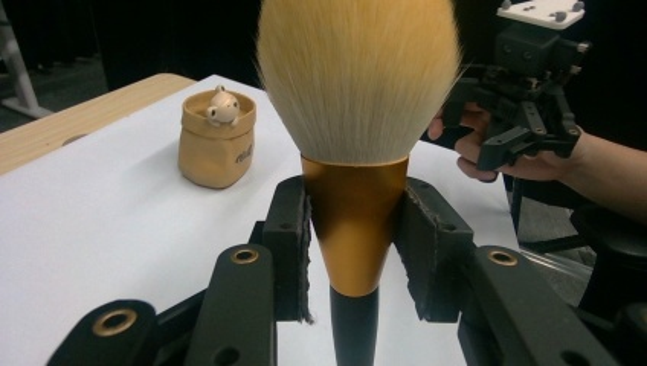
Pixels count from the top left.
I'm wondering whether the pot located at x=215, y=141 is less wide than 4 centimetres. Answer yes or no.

No

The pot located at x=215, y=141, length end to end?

10.3 centimetres

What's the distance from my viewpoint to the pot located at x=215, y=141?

31.6 centimetres

